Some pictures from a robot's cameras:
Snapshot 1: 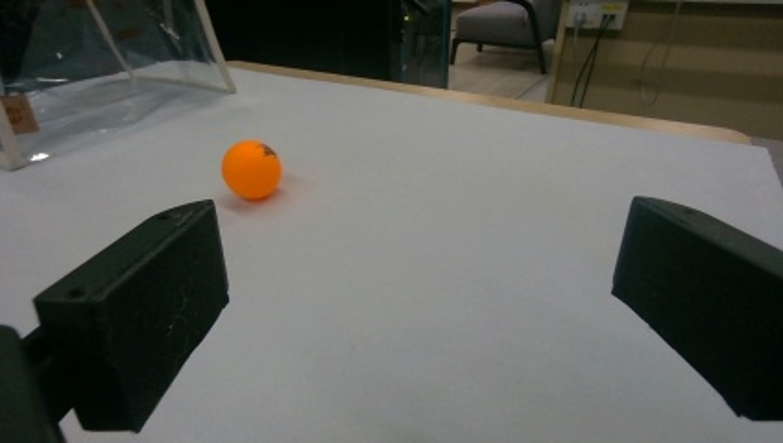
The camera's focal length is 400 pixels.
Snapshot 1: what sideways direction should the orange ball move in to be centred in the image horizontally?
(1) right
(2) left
1
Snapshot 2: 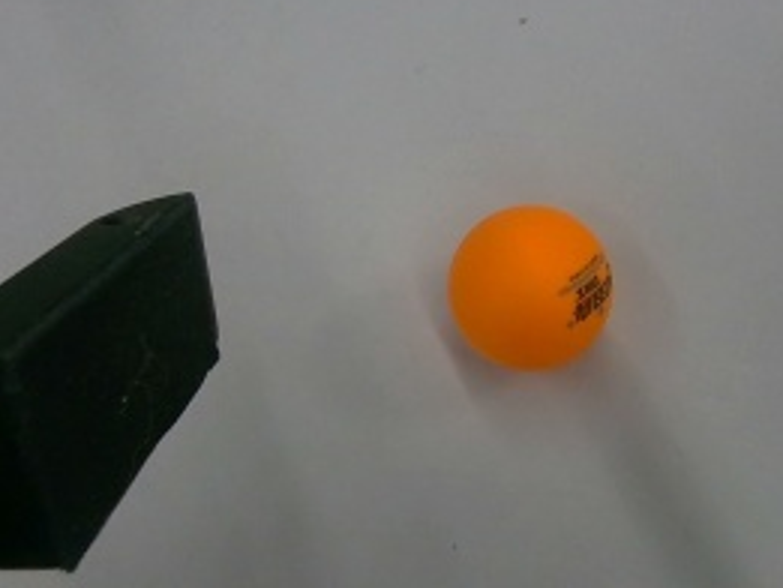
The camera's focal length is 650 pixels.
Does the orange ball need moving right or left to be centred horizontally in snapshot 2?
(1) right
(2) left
2
